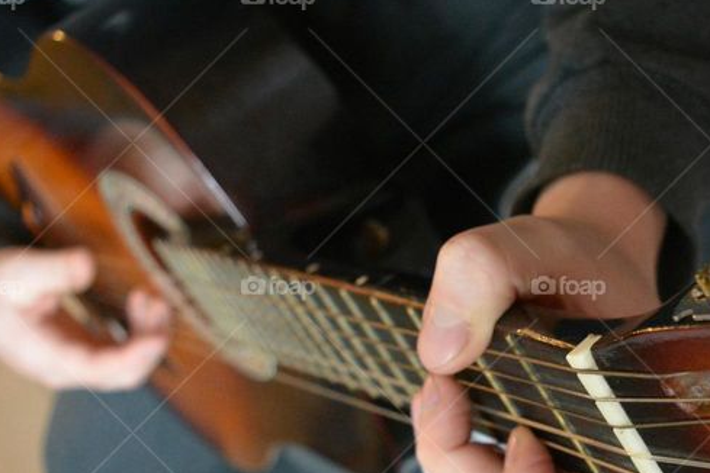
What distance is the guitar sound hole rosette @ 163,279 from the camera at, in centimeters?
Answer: 65.3 cm.
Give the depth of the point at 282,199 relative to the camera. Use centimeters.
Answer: 56.2 cm.
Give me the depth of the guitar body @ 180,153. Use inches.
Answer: 22.1 in.
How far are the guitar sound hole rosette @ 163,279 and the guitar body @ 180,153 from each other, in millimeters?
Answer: 112 mm.
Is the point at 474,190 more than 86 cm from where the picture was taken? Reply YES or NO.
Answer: NO.
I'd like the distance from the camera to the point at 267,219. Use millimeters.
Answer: 560 mm.
